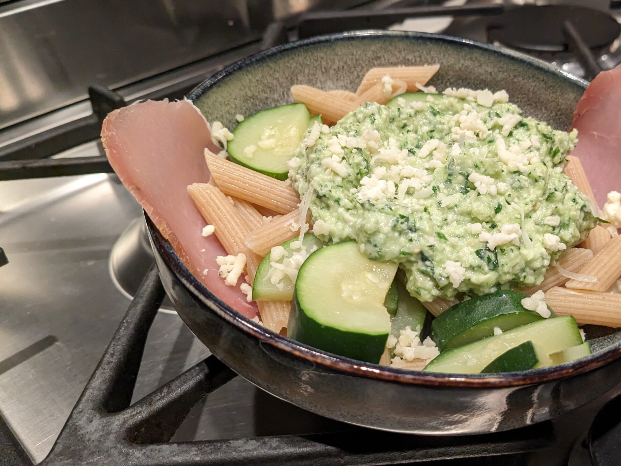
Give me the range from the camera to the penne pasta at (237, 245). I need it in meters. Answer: 0.280
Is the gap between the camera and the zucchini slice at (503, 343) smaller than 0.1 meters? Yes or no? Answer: no
